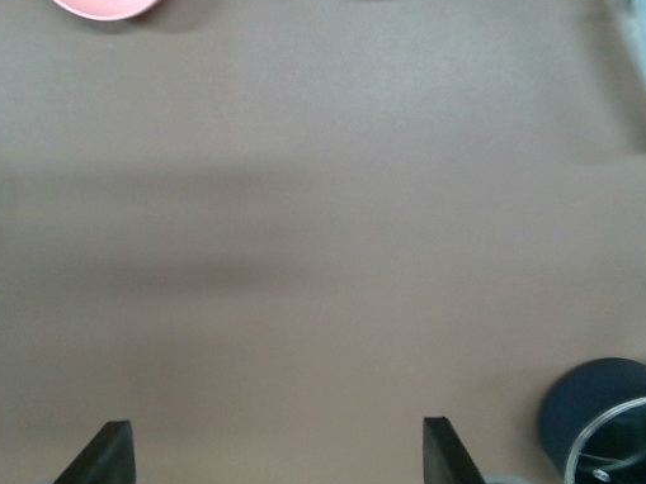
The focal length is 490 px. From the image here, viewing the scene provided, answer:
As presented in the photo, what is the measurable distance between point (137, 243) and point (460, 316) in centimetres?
35.9

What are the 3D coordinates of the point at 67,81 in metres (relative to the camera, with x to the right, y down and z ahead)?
(-0.253, -0.159, 0.479)

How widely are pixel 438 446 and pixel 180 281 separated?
44.2 centimetres

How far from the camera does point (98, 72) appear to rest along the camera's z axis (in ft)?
1.565

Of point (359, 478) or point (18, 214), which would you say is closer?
point (18, 214)

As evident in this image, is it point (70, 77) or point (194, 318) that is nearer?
point (70, 77)

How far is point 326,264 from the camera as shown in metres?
0.527

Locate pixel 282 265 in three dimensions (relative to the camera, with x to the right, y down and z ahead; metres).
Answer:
(-0.044, 0.025, 0.527)

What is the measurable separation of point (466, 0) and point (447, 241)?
0.235 metres

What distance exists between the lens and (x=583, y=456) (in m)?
0.539

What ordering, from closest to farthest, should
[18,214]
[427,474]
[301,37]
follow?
[427,474], [301,37], [18,214]

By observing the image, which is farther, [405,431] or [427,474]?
[405,431]

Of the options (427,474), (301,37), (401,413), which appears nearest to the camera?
(427,474)

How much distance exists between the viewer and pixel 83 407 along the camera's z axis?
569 mm

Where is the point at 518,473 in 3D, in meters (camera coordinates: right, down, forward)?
(0.240, 0.285, 0.602)

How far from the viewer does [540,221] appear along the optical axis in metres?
0.519

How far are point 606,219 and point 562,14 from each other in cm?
21.1

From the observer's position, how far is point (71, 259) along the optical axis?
524 millimetres

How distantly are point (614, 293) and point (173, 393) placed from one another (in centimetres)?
50.9

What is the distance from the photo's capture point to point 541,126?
19.48 inches

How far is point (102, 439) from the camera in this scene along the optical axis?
13.2 cm

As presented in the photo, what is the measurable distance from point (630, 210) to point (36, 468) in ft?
2.450

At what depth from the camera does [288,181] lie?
0.505 metres
